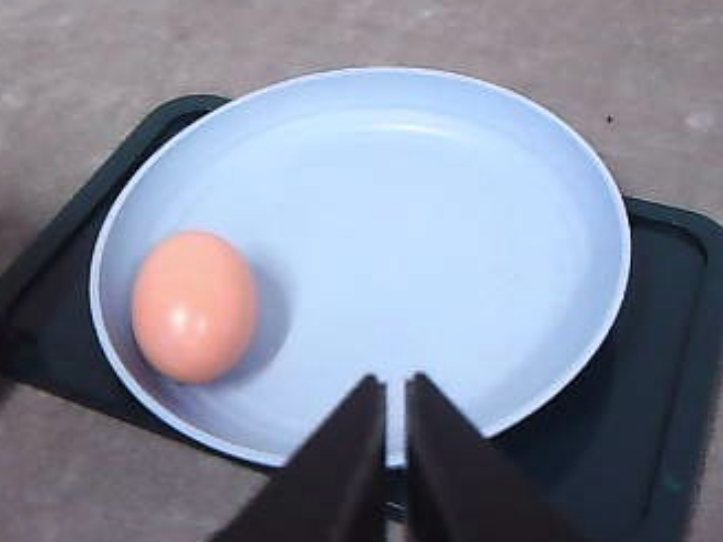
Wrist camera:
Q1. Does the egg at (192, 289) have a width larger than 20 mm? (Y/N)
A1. Y

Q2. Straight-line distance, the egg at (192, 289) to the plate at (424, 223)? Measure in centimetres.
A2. roughly 10.4 cm

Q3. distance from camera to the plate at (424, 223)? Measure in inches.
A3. About 15.8 in from the camera.

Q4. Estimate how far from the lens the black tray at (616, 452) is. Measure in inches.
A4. I'd estimate 13.0 in.

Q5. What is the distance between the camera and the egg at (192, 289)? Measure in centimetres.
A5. Around 33.9 cm.

